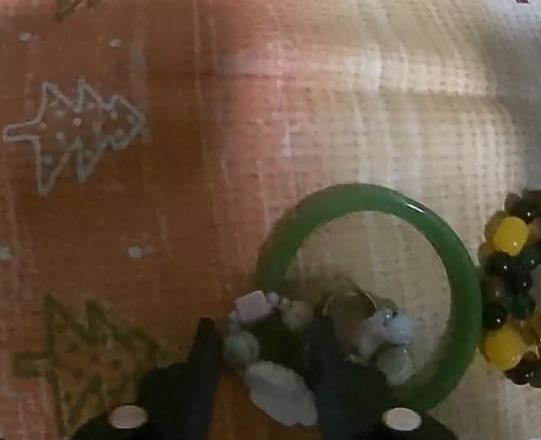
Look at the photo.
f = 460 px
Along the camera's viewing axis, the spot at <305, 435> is 4.8 inches out.
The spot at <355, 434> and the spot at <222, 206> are 3.1 inches apart.
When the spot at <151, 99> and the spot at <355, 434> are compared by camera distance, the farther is the spot at <151, 99>.
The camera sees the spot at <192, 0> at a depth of 5.7 inches.
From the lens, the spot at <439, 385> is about 5.2 inches away.
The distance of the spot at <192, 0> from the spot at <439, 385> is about 6.0 inches.
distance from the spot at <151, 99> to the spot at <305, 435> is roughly 4.3 inches
